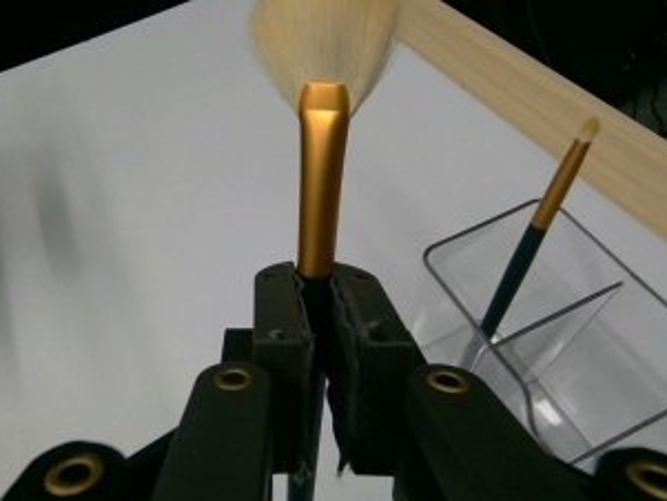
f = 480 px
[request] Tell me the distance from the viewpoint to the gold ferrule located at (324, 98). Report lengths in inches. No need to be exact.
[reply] Looks like 3 in.
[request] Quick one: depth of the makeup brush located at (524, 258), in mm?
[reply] Its depth is about 196 mm.
